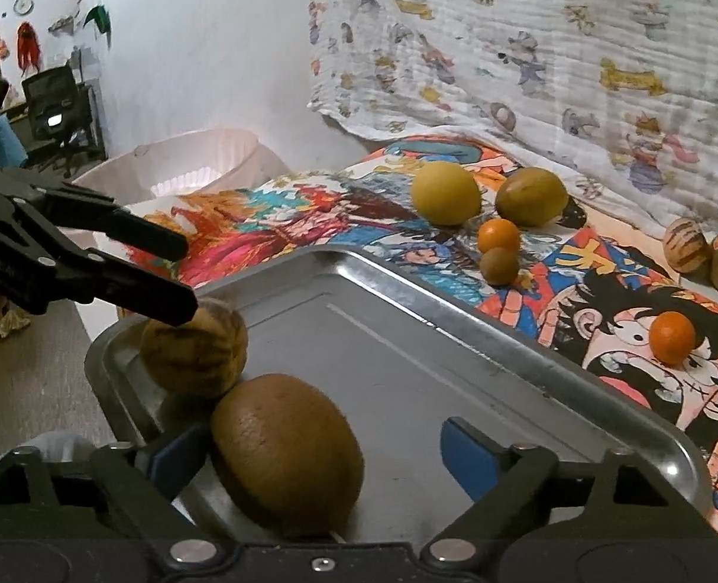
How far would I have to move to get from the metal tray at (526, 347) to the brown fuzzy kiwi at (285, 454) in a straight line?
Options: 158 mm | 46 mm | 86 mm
158 mm
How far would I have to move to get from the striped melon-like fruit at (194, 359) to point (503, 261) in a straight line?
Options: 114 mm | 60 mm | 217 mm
217 mm
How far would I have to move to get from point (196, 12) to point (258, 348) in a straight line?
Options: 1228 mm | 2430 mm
1228 mm
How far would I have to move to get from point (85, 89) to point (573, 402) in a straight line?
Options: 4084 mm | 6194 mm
4084 mm
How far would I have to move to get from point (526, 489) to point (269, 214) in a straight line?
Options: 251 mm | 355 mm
355 mm
